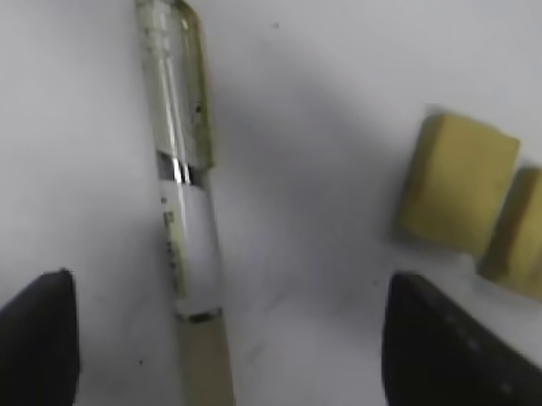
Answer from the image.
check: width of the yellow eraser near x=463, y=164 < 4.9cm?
Yep.
